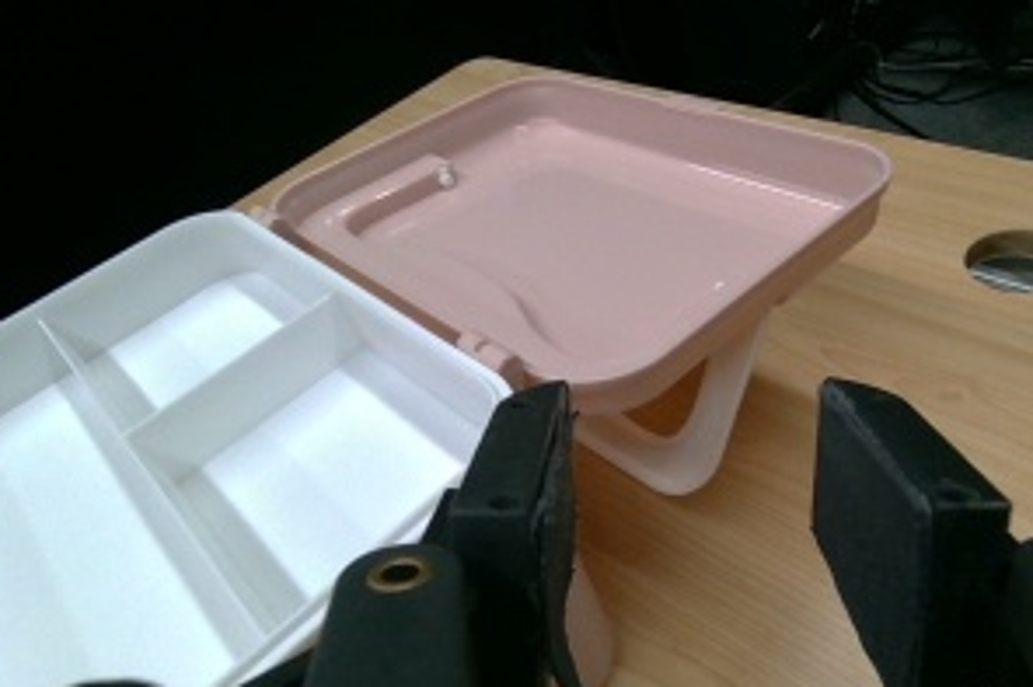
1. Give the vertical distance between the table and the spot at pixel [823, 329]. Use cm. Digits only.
0.0
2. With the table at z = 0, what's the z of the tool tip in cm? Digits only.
17.3
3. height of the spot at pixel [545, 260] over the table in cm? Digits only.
9.1
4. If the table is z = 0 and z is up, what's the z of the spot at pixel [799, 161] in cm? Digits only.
9.8
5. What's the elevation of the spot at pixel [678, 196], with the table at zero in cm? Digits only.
8.6
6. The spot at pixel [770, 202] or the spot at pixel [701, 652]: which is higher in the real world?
spot at pixel [770, 202]
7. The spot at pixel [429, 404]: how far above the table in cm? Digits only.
10.5
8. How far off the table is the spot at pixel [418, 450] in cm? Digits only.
10.4
